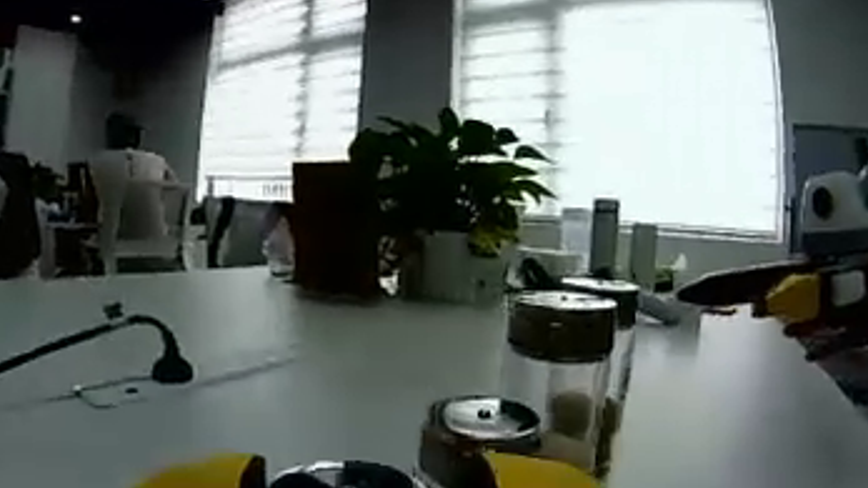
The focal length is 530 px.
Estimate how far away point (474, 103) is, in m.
2.784
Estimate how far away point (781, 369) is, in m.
0.485
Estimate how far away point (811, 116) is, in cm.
171.0
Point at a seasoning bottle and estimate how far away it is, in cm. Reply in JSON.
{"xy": [559, 331], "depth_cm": 22.4}
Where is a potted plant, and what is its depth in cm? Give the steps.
Location: (451, 183)
Opposite edges: (437, 128), (496, 288)
Span in the image = √((496 − 437)² + (288 − 128)²) = 171 px
Real span ≈ 32.7 cm
Distance from the camera = focal length × real span / span in the image = 530 × 32.7 / 171 = 101.4 cm
